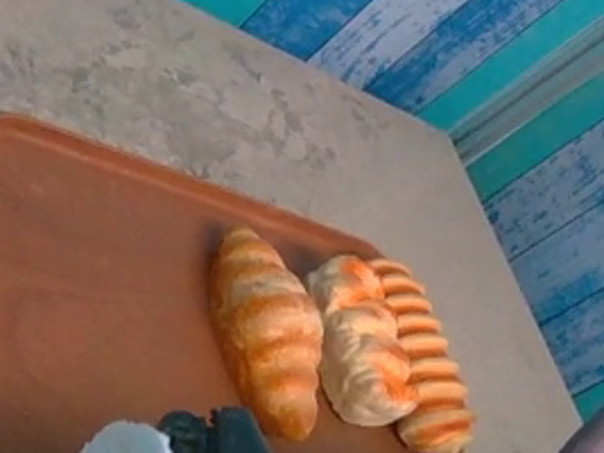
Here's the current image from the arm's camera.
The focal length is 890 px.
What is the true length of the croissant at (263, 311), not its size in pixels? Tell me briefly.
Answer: Probably 136 mm.
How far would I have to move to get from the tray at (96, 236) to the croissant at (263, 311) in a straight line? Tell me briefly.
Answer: Close to 107 mm.
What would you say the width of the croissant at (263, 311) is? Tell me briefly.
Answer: About 62 mm across.
